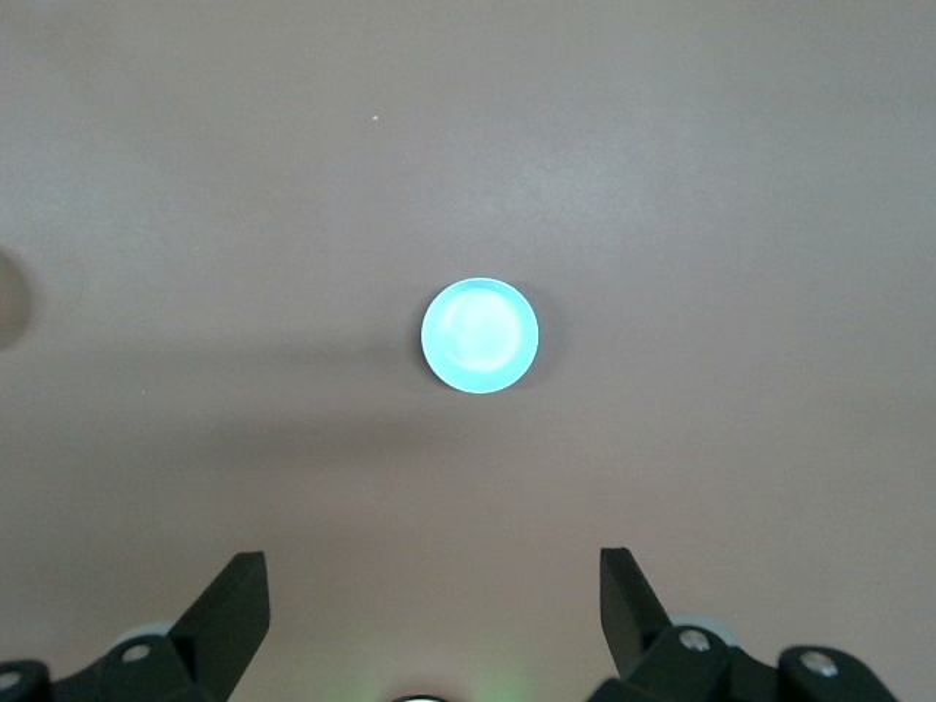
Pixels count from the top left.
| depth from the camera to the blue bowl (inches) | 23.6 |
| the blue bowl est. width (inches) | 4.7 |
